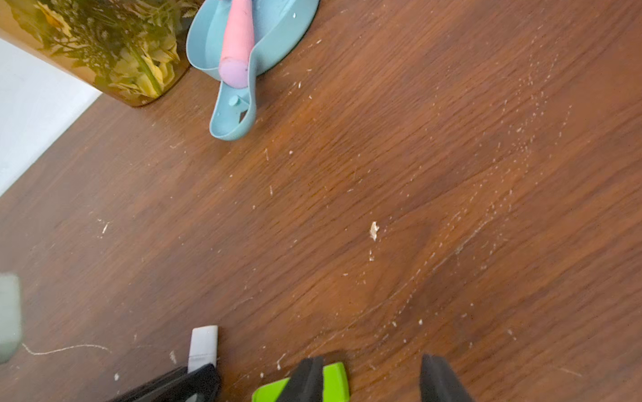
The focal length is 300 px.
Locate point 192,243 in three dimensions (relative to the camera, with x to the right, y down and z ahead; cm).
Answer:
(-10.4, 3.3, 26.6)

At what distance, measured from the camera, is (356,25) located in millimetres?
256

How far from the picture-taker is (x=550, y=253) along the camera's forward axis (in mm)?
134

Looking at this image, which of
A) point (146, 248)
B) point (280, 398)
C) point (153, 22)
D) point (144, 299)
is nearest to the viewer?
point (280, 398)

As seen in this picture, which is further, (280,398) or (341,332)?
(341,332)

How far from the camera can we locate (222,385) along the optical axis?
205 mm

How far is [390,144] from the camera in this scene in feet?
0.65

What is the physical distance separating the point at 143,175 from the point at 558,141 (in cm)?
36.4

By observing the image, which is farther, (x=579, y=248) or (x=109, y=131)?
(x=109, y=131)

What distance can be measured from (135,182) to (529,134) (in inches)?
14.27

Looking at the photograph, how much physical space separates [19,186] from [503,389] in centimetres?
64.5

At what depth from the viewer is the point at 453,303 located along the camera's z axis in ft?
0.49

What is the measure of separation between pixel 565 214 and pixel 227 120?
0.23m

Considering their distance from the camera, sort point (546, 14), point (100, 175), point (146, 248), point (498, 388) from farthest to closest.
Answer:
point (100, 175) → point (146, 248) → point (546, 14) → point (498, 388)

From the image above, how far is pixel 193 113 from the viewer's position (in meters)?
0.33

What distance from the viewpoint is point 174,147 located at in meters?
0.33

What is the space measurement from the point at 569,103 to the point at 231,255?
237 millimetres

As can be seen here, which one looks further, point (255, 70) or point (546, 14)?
point (255, 70)

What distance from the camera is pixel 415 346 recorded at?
0.15m

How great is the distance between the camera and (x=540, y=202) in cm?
14.3

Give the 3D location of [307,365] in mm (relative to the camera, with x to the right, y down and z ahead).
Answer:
(-4, 48, 96)

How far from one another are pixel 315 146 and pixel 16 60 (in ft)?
1.49

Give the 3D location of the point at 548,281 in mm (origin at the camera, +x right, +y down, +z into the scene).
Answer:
(108, 35, 130)
